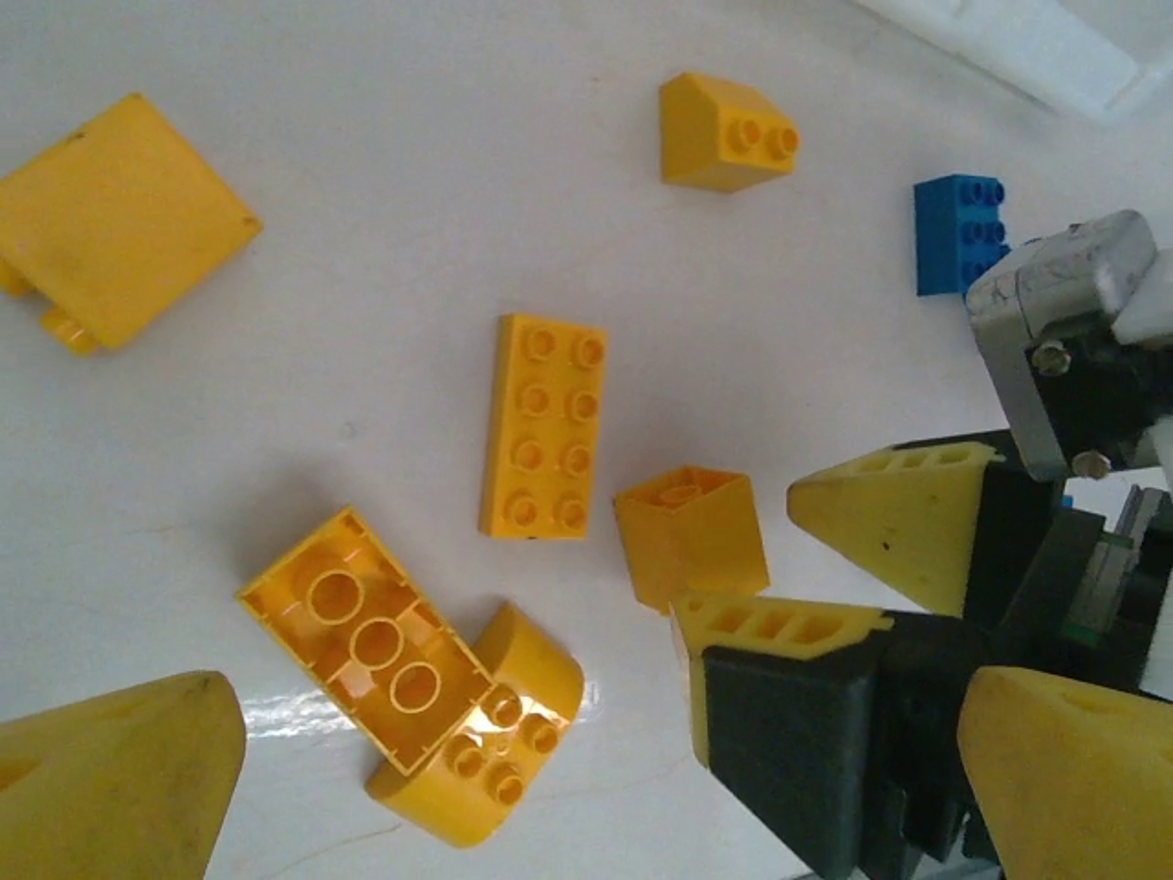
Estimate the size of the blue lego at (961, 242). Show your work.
True size ≈ 4.7 cm
Opposite edges: (960, 174), (963, 292)
Size in pixels = √((963 − 960)² + (292 − 174)²) = 118 px
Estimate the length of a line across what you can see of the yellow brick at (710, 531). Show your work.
True size ≈ 4.3 cm
Opposite edges: (626, 551), (758, 521)
Size in pixels = √((758 − 626)² + (551 − 521)²) = 135 px
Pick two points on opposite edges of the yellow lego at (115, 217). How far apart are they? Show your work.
True size ≈ 4.5 cm
Opposite edges: (23, 294), (194, 154)
Size in pixels = √((194 − 23)² + (294 − 154)²) = 221 px
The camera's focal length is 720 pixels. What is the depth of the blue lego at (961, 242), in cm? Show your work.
Depth = focal length × true size ÷ size in pixels = 720 × 4.7 ÷ 118 = 28.7 cm
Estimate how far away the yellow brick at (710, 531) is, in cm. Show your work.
Depth = focal length × true size ÷ size in pixels = 720 × 4.3 ÷ 135 = 22.9 cm
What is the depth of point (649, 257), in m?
0.235
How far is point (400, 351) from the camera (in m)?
0.194
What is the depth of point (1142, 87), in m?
0.318
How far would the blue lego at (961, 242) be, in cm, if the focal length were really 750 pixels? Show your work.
Depth = focal length × true size ÷ size in pixels = 750 × 4.7 ÷ 118 = 29.9 cm
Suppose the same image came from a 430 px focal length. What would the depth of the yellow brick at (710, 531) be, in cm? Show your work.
Depth = focal length × true size ÷ size in pixels = 430 × 4.3 ÷ 135 = 13.7 cm
